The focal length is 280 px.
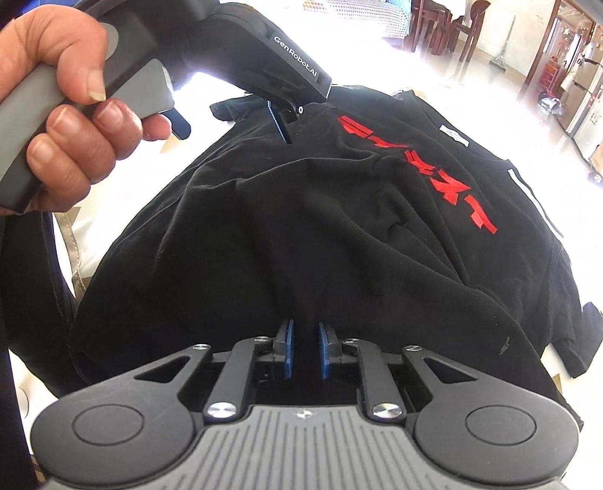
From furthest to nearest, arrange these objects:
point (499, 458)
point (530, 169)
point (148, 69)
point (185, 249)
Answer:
point (530, 169) → point (185, 249) → point (148, 69) → point (499, 458)

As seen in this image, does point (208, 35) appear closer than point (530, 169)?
Yes

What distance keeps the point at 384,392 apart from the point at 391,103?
34.6cm

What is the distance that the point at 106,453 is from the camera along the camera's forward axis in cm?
3.6

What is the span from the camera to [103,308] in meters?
0.137

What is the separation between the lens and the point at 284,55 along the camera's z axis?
11.7 cm

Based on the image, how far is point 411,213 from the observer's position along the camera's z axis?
0.200m

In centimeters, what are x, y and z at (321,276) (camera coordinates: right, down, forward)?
(1.1, 0.8, 16.3)

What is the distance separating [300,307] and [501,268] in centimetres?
17.6

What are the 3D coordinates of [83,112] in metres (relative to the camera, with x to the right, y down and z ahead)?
(-0.094, -0.064, 0.079)

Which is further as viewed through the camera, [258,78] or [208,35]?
[258,78]

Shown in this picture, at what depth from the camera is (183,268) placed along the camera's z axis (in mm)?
158

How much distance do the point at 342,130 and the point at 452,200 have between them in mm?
133

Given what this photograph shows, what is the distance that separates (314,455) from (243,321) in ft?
0.335

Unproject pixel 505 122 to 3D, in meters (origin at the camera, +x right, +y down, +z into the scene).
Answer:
(0.466, -0.322, 0.462)

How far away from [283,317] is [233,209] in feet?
0.256

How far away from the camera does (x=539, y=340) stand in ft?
0.560

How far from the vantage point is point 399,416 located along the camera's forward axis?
5.5 cm

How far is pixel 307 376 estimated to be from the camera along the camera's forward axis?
0.134 meters

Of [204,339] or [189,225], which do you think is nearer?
[204,339]

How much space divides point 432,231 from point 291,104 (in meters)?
0.137

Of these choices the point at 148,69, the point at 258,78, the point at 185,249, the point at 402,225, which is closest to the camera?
the point at 148,69

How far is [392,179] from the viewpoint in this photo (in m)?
0.221
